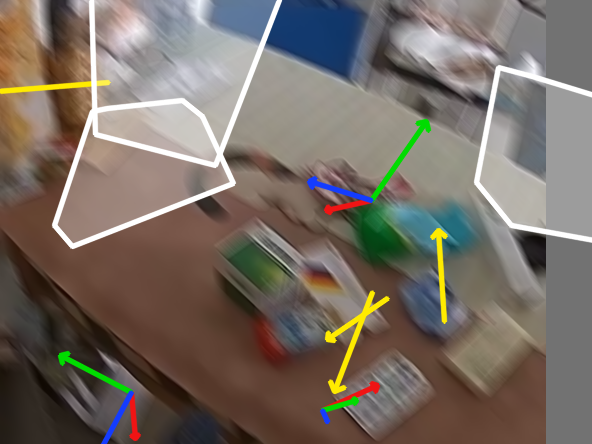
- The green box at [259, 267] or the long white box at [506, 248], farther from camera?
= long white box
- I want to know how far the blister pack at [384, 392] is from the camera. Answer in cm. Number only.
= 55.6
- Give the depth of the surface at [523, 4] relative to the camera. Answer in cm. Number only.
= 192.6
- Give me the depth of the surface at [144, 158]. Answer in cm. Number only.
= 81.3
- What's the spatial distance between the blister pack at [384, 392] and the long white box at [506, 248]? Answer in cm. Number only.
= 32.2
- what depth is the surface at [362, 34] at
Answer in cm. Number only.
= 138.5
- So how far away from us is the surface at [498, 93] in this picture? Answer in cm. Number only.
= 240.6
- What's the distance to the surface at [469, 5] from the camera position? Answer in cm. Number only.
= 186.0
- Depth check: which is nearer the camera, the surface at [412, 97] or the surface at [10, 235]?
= surface at [10, 235]
